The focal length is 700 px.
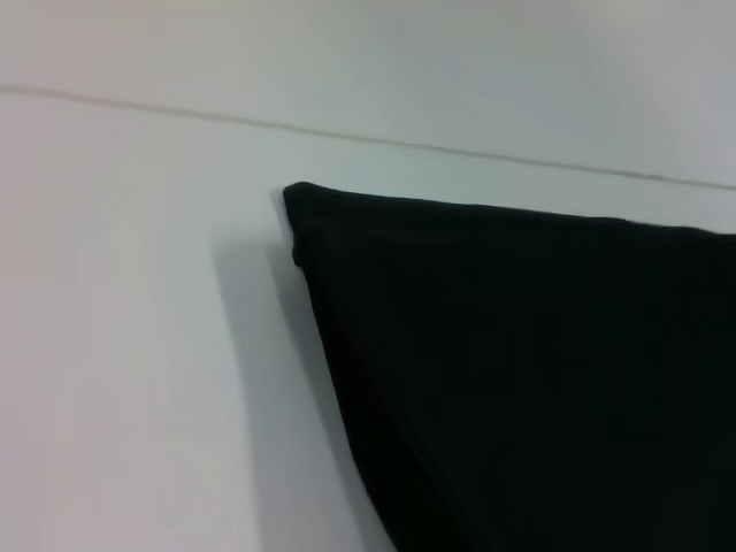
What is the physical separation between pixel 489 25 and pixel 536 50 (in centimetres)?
4.4

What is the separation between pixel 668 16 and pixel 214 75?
622mm

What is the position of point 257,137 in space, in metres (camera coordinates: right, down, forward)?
(-0.053, -0.073, 0.359)

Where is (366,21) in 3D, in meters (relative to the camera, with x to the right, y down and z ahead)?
(0.004, -0.181, 0.493)

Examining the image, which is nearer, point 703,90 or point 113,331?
point 113,331

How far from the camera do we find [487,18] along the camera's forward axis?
581 millimetres

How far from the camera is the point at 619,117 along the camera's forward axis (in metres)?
0.552

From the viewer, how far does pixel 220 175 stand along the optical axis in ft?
1.081

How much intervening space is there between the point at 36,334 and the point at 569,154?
36.2cm

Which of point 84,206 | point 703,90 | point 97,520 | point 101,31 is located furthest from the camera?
point 703,90

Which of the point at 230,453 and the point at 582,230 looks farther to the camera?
the point at 582,230

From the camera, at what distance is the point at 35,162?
29.2 cm

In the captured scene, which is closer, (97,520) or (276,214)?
(97,520)

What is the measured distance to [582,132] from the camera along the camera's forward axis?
20.05 inches

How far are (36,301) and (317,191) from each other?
140 mm

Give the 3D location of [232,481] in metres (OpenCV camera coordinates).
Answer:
(-0.042, 0.067, 0.233)

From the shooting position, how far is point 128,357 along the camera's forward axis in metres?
0.248

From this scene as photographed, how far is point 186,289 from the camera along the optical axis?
27.8cm

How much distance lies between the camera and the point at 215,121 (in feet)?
1.167

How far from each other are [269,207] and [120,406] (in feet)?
0.411

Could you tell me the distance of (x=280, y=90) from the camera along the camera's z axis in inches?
15.53

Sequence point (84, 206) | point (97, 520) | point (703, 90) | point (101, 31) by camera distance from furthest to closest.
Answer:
point (703, 90) → point (101, 31) → point (84, 206) → point (97, 520)

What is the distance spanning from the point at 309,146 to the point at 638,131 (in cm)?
30.5
